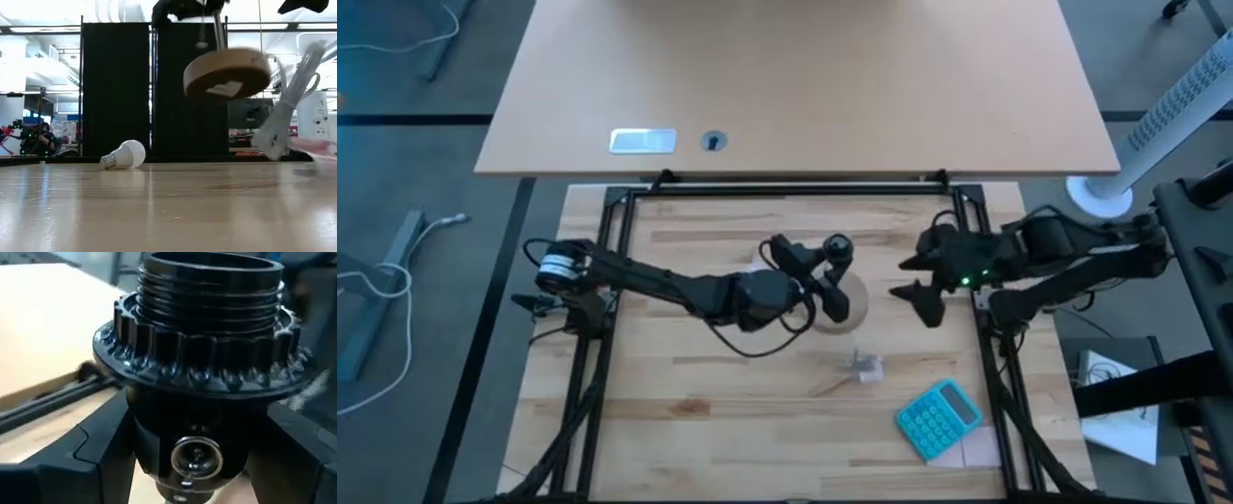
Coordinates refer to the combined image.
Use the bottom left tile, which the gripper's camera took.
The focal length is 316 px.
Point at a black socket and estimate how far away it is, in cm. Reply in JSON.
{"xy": [207, 333], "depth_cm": 6.5}
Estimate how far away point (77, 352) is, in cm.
73.2
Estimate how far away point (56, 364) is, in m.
0.667
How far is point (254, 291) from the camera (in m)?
0.064
